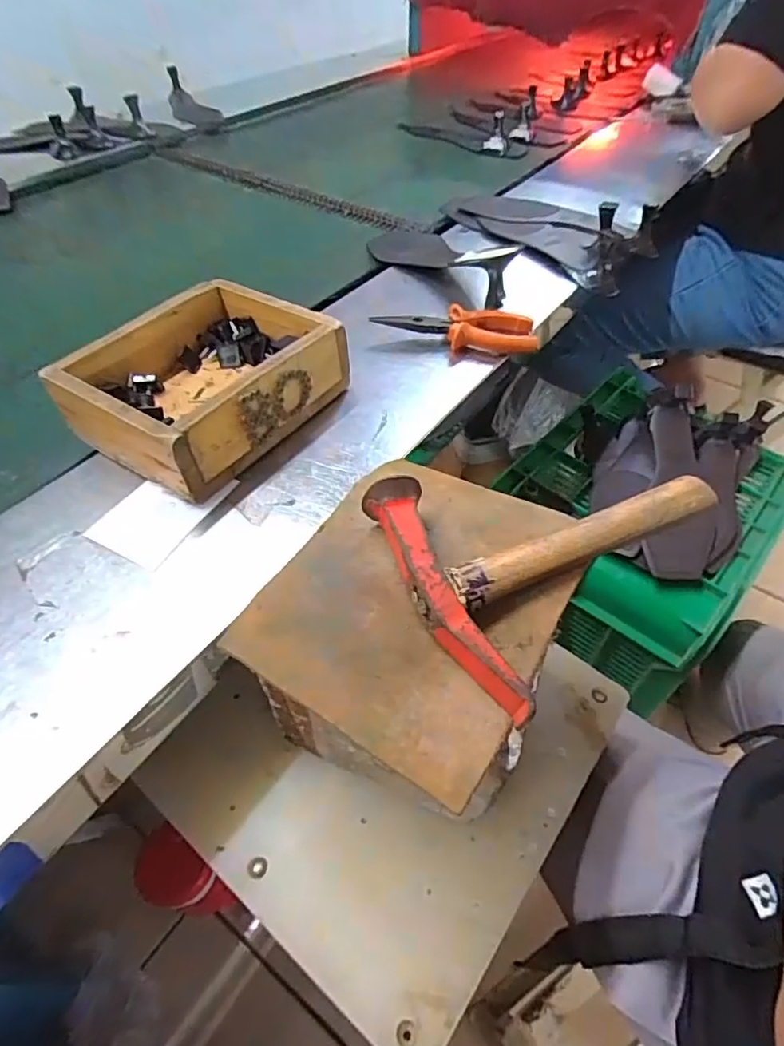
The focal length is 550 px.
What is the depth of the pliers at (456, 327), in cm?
52.9
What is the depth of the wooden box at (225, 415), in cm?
44.7
